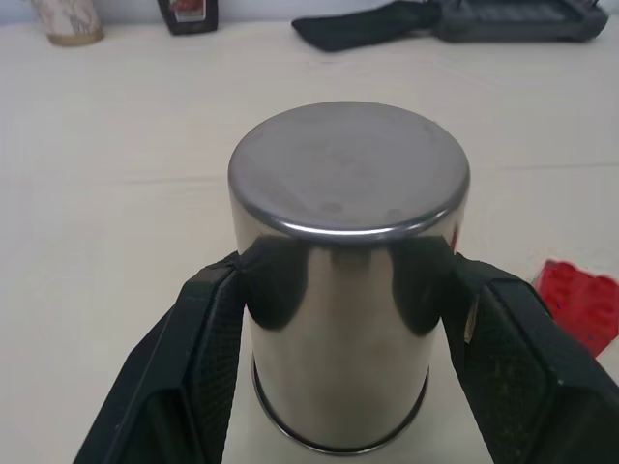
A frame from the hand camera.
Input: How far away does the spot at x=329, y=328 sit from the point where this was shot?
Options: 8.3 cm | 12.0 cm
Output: 8.3 cm
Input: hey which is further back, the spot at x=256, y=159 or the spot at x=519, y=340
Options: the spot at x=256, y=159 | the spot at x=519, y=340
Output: the spot at x=256, y=159
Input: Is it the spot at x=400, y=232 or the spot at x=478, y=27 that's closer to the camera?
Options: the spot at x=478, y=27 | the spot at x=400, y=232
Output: the spot at x=400, y=232
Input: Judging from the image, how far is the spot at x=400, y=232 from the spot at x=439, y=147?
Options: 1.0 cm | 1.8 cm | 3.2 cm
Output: 3.2 cm
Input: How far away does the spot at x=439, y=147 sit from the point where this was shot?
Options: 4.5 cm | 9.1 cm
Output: 9.1 cm
